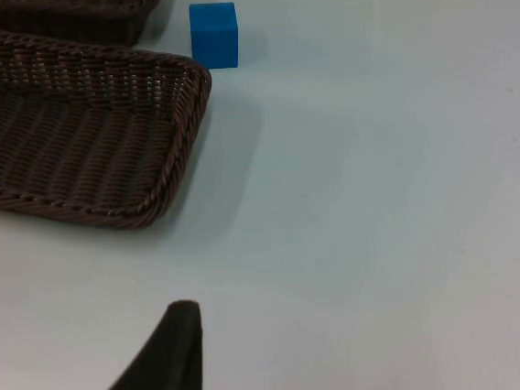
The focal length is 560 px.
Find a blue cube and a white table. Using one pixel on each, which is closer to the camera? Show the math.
Blue cube: at (213, 33), depth ~ 57.1 cm
White table: at (364, 180), depth ~ 50.2 cm
Depths: 50.2 < 57.1
Closer: white table
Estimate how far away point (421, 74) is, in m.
0.60
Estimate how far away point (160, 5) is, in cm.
68.5
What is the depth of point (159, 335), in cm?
9.8
